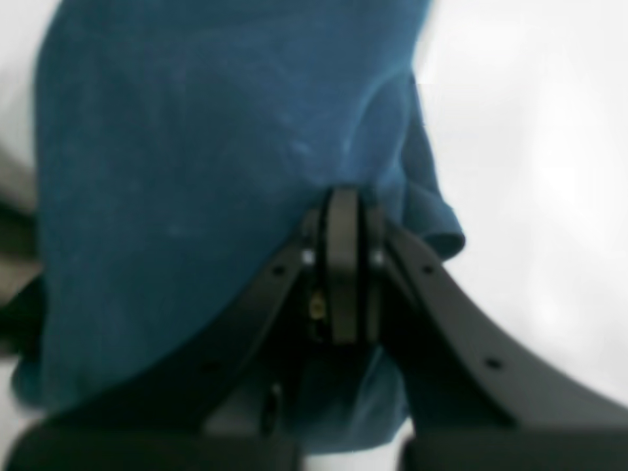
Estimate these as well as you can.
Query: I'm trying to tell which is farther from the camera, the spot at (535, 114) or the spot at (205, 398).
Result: The spot at (535, 114)
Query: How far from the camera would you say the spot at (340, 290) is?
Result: Approx. 9.2 cm
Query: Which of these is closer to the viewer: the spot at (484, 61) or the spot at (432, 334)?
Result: The spot at (432, 334)
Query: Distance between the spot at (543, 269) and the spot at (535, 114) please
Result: Approx. 5.9 cm
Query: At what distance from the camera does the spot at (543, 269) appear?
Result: Approx. 12.1 cm
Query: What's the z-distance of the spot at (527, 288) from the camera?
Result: Approx. 12.1 cm
